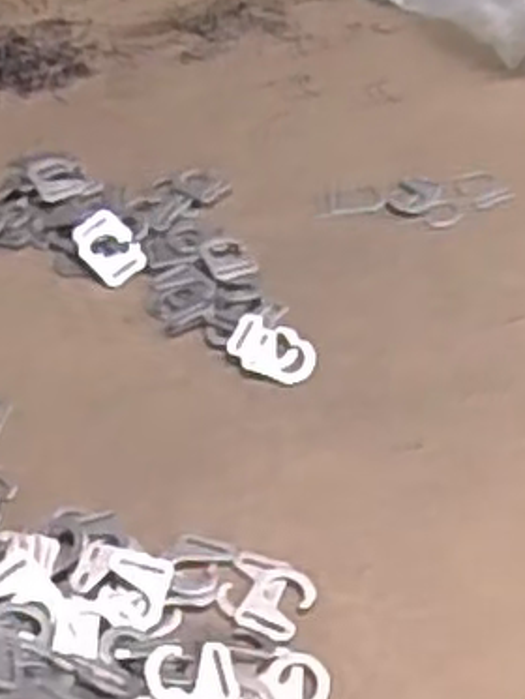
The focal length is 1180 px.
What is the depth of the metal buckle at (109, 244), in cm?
84.9
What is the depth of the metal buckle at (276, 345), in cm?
77.5
